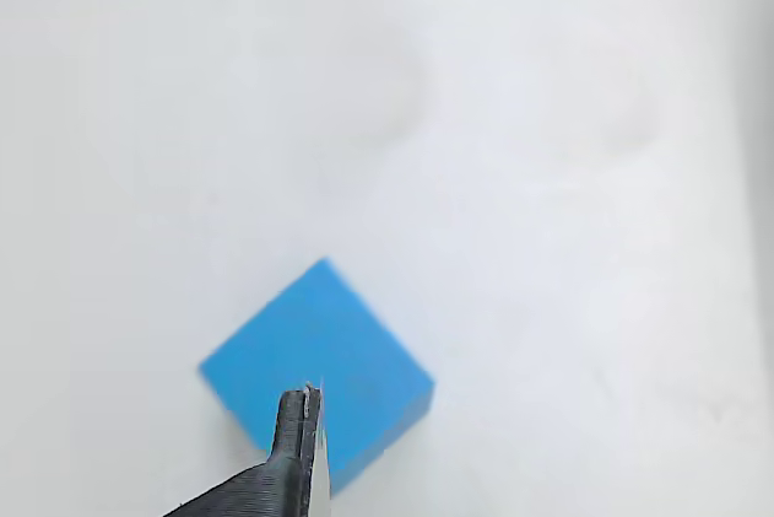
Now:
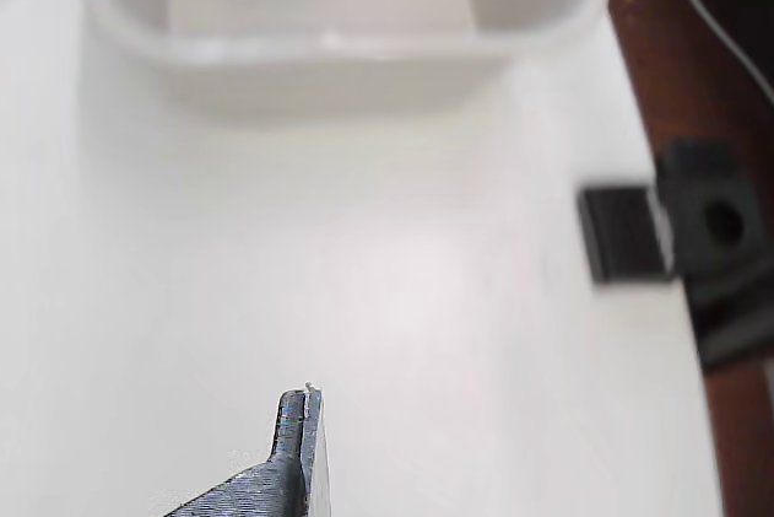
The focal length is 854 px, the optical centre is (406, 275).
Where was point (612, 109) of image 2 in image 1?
out of view
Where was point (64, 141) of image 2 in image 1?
[741, 367]
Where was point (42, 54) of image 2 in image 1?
[698, 237]
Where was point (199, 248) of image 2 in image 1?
out of view
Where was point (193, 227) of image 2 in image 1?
out of view
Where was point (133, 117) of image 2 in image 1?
out of view
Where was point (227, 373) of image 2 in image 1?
out of view
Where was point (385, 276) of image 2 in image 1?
out of view
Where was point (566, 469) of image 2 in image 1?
out of view
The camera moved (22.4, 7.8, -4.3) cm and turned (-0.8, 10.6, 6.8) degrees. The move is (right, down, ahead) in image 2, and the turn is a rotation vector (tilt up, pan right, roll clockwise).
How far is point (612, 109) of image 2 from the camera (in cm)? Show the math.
Match in image 1: out of view, so can't triangulate
Depth ≈ 40.2 cm
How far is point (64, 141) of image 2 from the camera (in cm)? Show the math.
Match in image 1: (741, 367)
Lens distortion: too large to triangulate
Depth ≈ 34.7 cm
